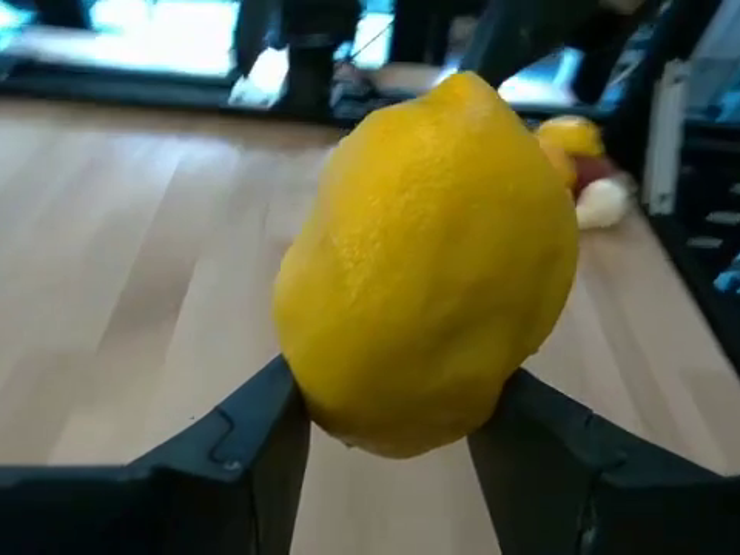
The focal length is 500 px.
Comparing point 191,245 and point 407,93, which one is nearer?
point 191,245

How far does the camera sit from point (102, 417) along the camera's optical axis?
306 mm

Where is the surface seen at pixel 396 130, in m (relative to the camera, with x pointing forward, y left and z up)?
(0.078, -0.004, 0.023)

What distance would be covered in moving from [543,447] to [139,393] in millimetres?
312

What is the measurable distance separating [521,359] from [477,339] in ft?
0.044

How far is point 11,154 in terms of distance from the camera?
47.6 cm

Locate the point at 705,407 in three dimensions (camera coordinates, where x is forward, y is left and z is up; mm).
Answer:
(369, -242, -94)

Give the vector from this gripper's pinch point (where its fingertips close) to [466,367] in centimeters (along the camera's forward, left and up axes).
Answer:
(-2.9, -1.0, 0.6)

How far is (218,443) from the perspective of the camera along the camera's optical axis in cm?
6.3

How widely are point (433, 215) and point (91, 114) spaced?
1.951 ft

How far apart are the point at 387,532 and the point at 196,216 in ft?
1.010

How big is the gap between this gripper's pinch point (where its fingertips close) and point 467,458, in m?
0.236

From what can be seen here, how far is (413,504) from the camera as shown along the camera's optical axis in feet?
0.965

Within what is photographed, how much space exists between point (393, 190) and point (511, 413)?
0.039m

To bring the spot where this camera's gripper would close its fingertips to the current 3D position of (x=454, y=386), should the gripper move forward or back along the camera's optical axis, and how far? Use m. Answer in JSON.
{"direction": "back", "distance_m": 0.028}

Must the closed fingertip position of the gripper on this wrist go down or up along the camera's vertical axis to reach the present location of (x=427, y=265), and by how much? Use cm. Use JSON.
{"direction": "up", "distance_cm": 2.2}

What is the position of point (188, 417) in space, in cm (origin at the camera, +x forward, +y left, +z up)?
(31.4, 11.6, -9.0)

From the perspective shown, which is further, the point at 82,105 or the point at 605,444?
the point at 82,105

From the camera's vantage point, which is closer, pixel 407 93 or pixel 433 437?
pixel 433 437

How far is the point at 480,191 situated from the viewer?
73 millimetres

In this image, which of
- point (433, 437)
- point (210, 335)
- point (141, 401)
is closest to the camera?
point (433, 437)

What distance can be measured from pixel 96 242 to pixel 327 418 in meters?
0.396

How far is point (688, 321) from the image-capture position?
0.429 m

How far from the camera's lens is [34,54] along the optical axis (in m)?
0.586

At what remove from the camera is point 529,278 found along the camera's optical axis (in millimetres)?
79

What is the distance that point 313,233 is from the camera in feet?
0.281

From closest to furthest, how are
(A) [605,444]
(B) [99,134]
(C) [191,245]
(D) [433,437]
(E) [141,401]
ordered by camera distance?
1. (A) [605,444]
2. (D) [433,437]
3. (E) [141,401]
4. (C) [191,245]
5. (B) [99,134]
